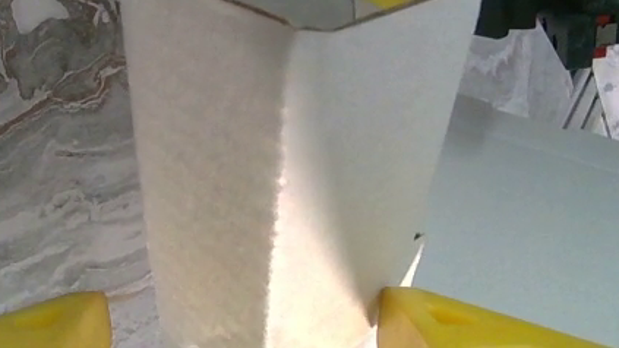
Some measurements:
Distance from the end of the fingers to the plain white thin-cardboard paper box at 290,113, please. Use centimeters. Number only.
4.7
